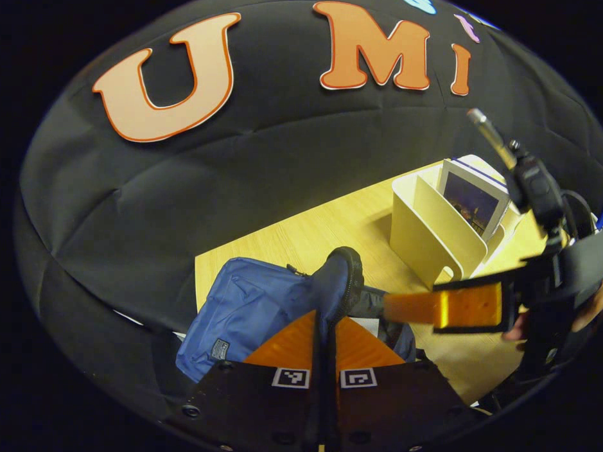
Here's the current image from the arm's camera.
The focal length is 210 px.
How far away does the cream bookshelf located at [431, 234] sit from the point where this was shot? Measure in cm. About 30.0 centimetres.
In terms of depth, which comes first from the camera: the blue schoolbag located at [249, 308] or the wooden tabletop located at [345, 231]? It looks like the blue schoolbag is nearer.
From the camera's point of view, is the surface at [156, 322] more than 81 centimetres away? no
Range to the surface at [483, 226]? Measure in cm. Somewhere near 29.3 centimetres.
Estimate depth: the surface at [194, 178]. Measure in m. Somewhere near 0.429 metres.
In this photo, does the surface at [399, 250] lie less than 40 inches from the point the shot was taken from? yes
